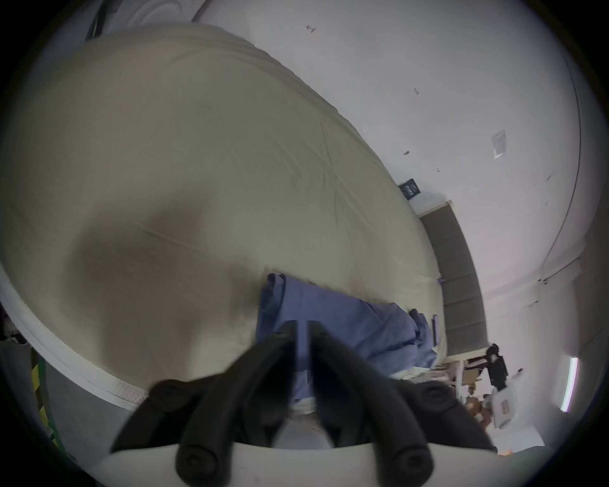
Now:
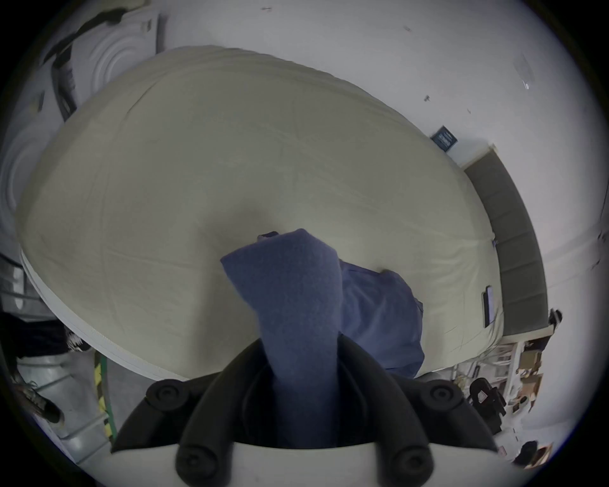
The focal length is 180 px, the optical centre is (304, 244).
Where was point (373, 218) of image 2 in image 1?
[379, 249]
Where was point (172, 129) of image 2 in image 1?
[232, 101]
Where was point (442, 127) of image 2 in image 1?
[411, 180]
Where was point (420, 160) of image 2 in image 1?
[396, 207]
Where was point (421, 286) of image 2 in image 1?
[402, 306]
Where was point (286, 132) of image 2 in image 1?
[327, 157]
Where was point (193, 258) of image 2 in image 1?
[270, 260]
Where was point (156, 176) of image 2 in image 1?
[217, 143]
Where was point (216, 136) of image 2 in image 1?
[278, 133]
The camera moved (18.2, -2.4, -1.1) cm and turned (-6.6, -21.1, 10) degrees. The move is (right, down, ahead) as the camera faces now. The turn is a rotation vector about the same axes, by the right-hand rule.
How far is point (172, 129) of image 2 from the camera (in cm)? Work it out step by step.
Match in image 1: (232, 101)
Lens distortion: too large to triangulate
Estimated depth ~ 24.7 cm
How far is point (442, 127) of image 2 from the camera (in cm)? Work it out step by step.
Match in image 1: (411, 180)
Lens distortion: too large to triangulate
Estimated depth ~ 76.0 cm
